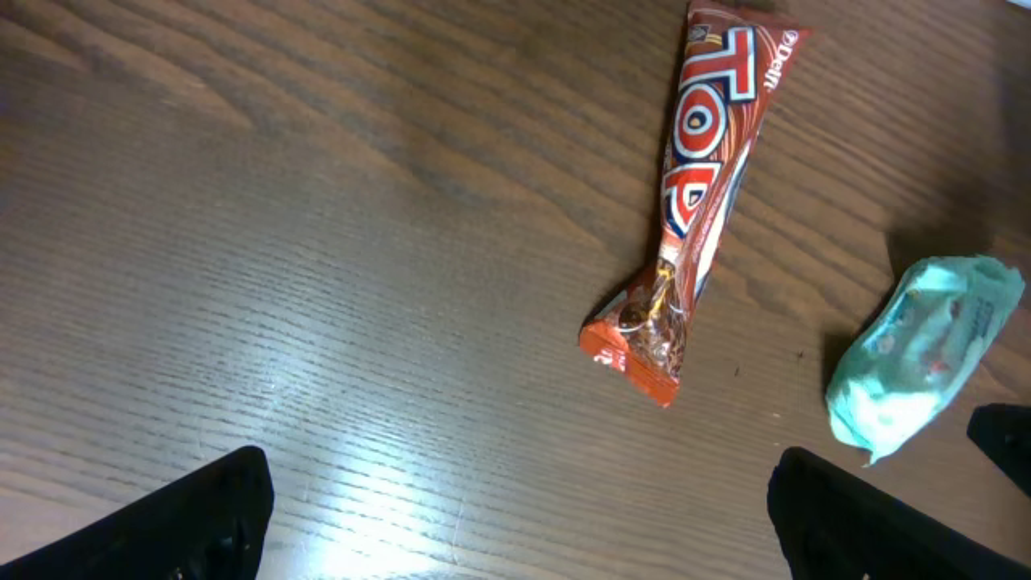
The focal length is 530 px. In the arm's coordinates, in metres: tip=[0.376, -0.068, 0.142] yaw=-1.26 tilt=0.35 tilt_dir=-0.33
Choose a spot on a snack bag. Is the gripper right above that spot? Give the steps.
Snack bag: pixel (743, 42)
Where the gripper would land: (446, 306)
Offset right in the image: about 0.121 m
Offset up in the image: about 0.115 m
Image right, in the arm's axes = (cos(yaw), sin(yaw)) = (cos(-1.26), sin(-1.26)) = (0.306, -0.952)
Image up, in the arm's axes = (-sin(yaw), cos(yaw)) = (0.952, 0.306)
Move = offset right * image right + offset up * image up = 0.121 * (0.306, -0.952) + 0.115 * (0.952, 0.306) = (0.147, -0.080) m
New position = tip + move = (0.376, -0.068) + (0.147, -0.080) = (0.523, -0.148) m
Length of the move = sqrt(0.147^2 + (-0.080)^2) = 0.167 m
Lined up (within 0.02 m)? 0.167 >= 0.02, so no
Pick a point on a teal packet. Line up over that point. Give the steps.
Teal packet: pixel (907, 364)
Where the gripper would land: (446, 306)
Offset right in the image: about 0.222 m
Offset up in the image: about -0.029 m
Image right, in the arm's axes = (cos(yaw), sin(yaw)) = (cos(-1.26), sin(-1.26)) = (0.306, -0.952)
Image up, in the arm's axes = (-sin(yaw), cos(yaw)) = (0.952, 0.306)
Move = offset right * image right + offset up * image up = 0.222 * (0.306, -0.952) + (-0.029) * (0.952, 0.306) = (0.040, -0.220) m
New position = tip + move = (0.376, -0.068) + (0.040, -0.220) = (0.416, -0.288) m
Length of the move = sqrt(0.040^2 + (-0.220)^2) = 0.224 m
Already lined up (within 0.02 m)? 0.224 >= 0.02, so no
